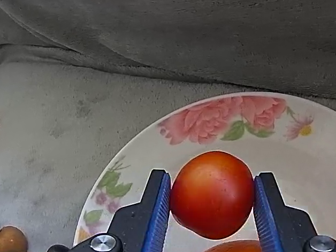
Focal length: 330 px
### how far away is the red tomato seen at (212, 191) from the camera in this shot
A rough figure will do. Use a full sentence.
The range from the camera to the red tomato seen at (212, 191) is 4 inches.

